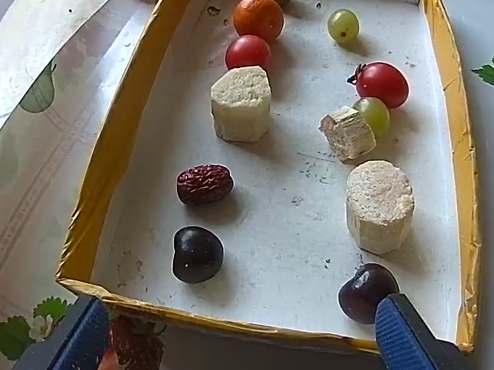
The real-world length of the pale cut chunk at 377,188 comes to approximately 1.9 inches.
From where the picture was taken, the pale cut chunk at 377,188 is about 7.8 inches away.
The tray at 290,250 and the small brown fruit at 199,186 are 2.3 inches apart.
